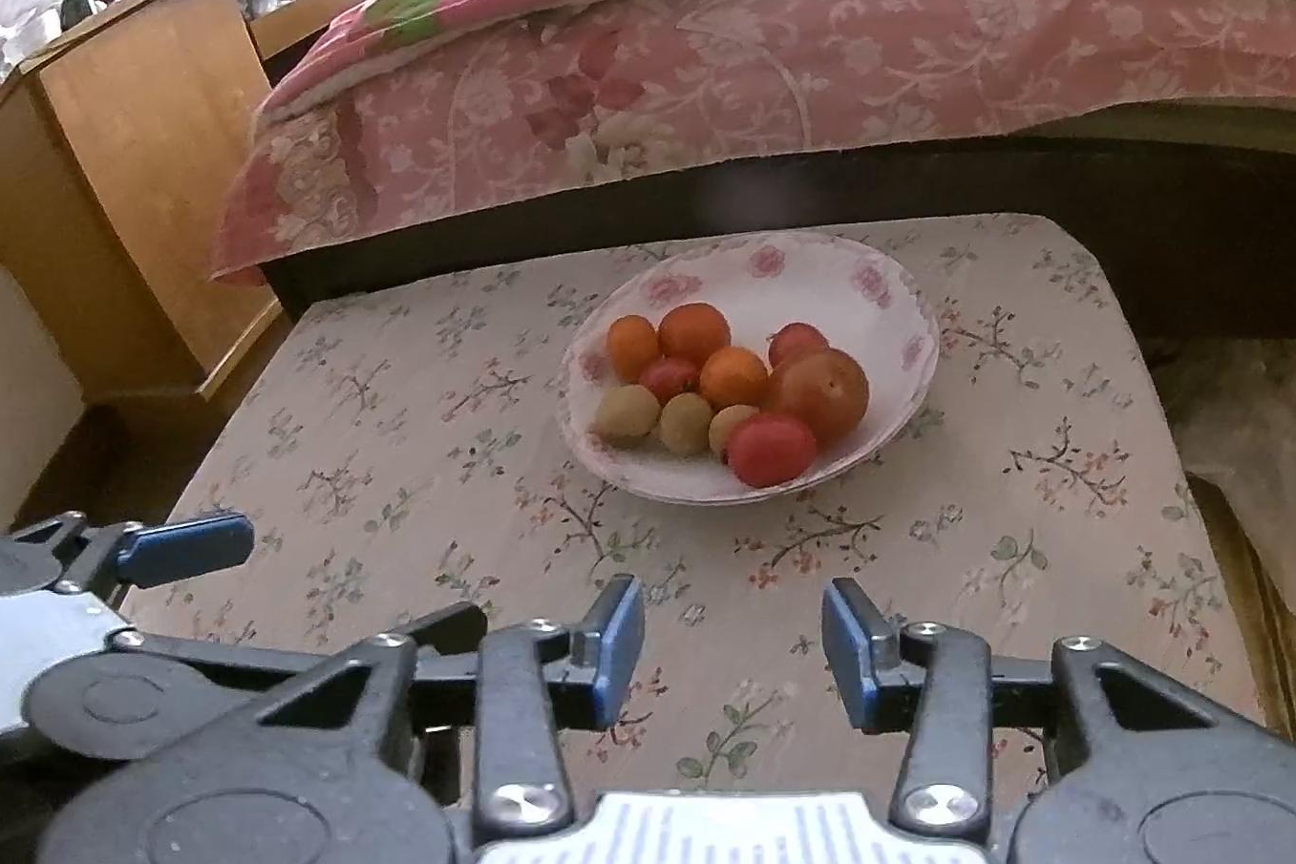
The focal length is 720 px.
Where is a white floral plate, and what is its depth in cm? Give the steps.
Location: (854, 292)
Edge pixels: (557, 414), (936, 324)
Size in pixels = sqrt((936 - 557)**2 + (414 - 324)**2) = 390 px
Actual size ~ 17.9 cm
Depth = focal length * actual size / size in pixels = 720 * 17.9 / 390 = 33.0 cm
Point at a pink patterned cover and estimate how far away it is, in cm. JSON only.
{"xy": [854, 52], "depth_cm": 36.6}
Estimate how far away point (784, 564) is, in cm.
28.4
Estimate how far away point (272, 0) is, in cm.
77.7
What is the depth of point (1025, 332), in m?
0.34
